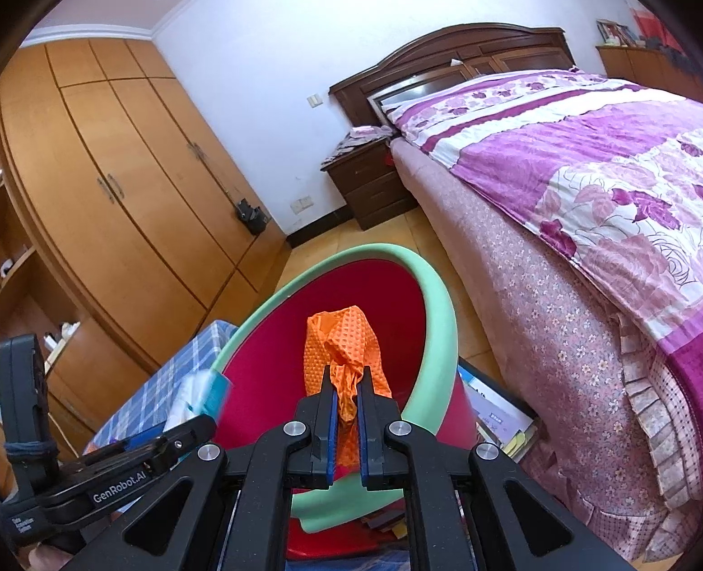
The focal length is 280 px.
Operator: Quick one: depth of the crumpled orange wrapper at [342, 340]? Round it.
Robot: 12 centimeters
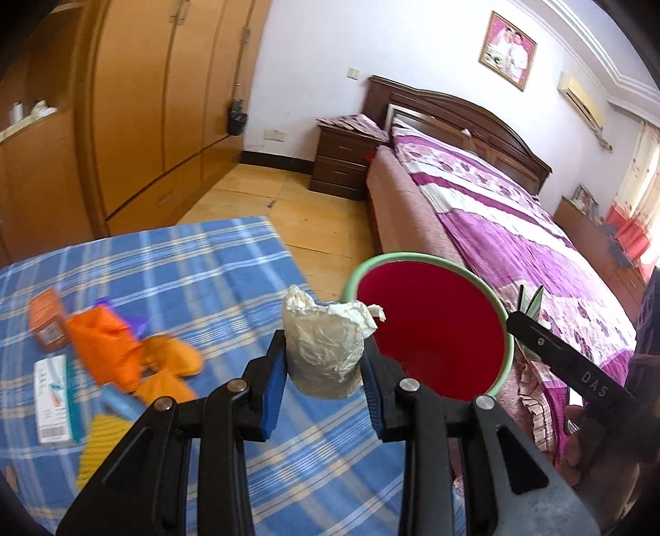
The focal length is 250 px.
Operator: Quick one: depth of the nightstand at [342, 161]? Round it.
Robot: 169 centimeters
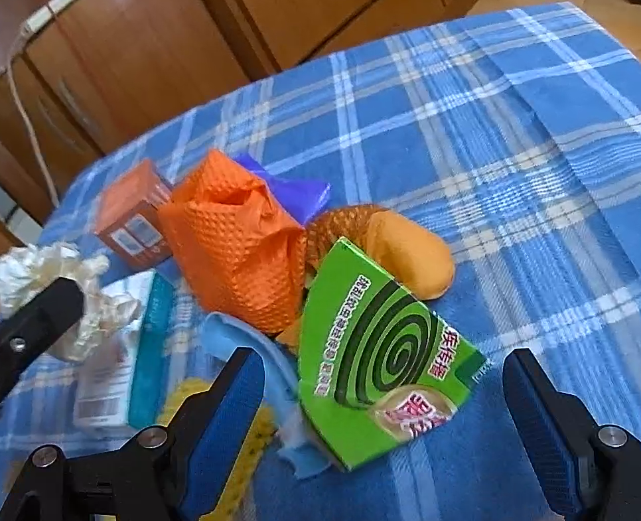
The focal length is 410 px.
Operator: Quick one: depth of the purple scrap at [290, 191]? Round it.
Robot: 20 centimeters
